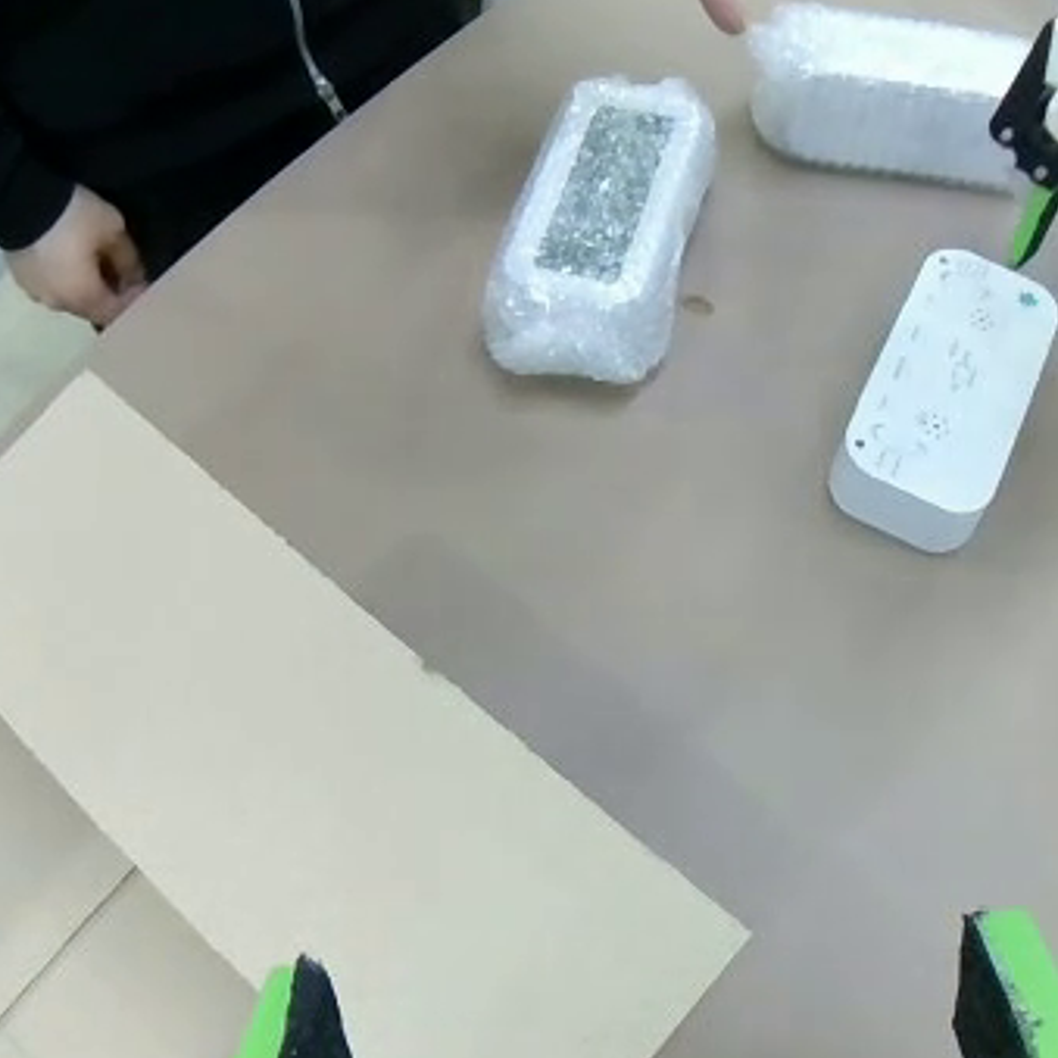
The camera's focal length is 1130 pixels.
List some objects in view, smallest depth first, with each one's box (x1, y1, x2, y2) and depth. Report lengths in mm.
- white rectangular device: [830, 250, 1058, 552]; 468 mm
- bubble wrapped package: [484, 78, 715, 384]; 492 mm
- bubble wrapped package: [752, 3, 1030, 190]; 506 mm

